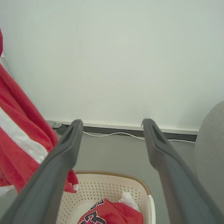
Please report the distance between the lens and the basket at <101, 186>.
Roughly 48.5 cm
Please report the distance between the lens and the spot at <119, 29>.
Roughly 51.8 cm
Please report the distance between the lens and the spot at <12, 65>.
Roughly 70.1 cm
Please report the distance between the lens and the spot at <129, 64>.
Roughly 58.1 cm
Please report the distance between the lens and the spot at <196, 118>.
Roughly 64.2 cm
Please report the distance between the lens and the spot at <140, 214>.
Roughly 41.4 cm
